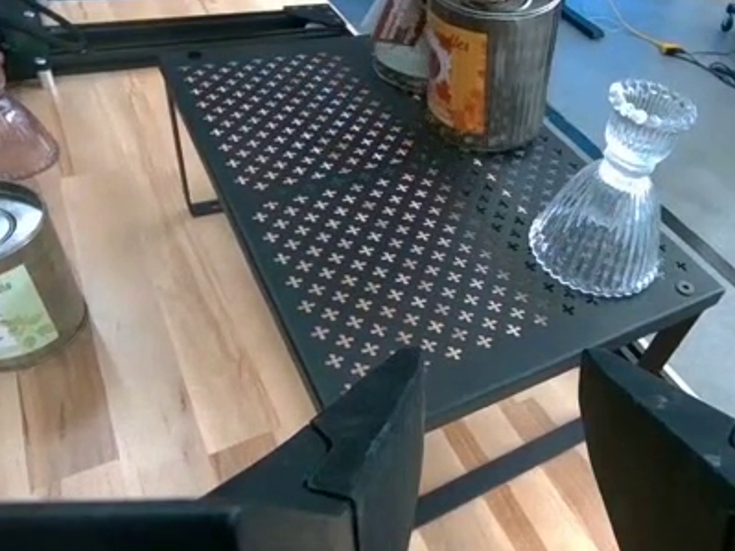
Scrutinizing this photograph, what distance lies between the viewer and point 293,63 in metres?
0.420

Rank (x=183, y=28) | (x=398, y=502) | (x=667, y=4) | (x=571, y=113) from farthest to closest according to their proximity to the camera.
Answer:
(x=667, y=4) → (x=571, y=113) → (x=183, y=28) → (x=398, y=502)

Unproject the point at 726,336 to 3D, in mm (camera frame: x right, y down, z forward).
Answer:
(993, 170, 1529)

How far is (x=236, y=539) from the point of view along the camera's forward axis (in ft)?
0.118

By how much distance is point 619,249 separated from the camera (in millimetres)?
271

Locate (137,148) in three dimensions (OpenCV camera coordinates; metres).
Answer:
(-0.203, -0.114, 0.566)

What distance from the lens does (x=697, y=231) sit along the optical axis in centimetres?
185.0

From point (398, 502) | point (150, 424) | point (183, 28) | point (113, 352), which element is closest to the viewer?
point (398, 502)

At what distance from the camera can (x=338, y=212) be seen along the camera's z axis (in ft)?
1.025

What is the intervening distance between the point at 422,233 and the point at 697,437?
0.243 meters

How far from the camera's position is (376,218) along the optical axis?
1.020 ft

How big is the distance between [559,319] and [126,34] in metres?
0.612

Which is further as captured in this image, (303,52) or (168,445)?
(303,52)

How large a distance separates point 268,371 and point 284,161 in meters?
0.142

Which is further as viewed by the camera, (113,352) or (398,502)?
(113,352)

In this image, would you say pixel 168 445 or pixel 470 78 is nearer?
pixel 470 78

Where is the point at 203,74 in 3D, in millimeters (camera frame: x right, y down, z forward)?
(-103, -129, 398)

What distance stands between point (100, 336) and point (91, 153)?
209 mm

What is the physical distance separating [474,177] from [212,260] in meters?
0.225

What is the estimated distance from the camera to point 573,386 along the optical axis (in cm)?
40.5

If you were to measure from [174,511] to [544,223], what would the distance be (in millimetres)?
280

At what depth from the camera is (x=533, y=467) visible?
36.2 cm

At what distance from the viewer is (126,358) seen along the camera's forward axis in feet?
1.335
